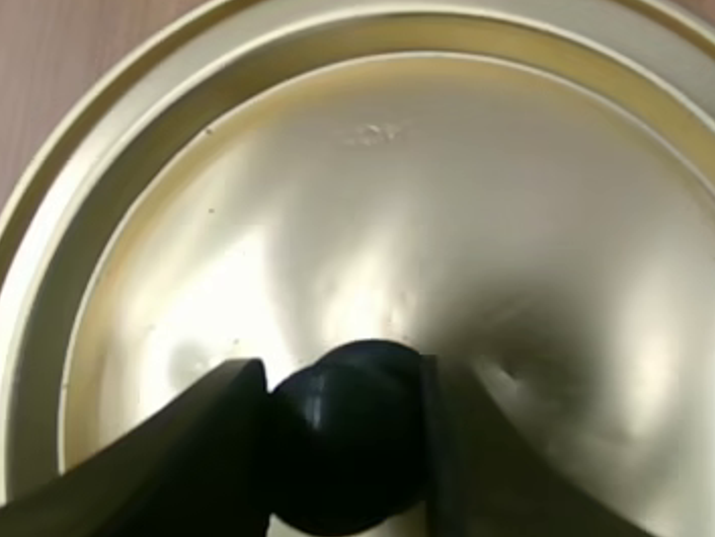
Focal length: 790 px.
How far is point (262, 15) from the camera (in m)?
0.142
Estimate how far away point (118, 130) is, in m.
0.145
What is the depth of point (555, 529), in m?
0.065
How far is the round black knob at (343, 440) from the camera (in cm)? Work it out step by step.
Real span ≈ 2.7 cm
Edges: (336, 347), (352, 535)
Span in pixels = √((352 − 336)² + (535 − 347)²) = 189 px
Distance = focal length × real span / span in pixels = 790 × 2.7 / 189 = 11.3 cm
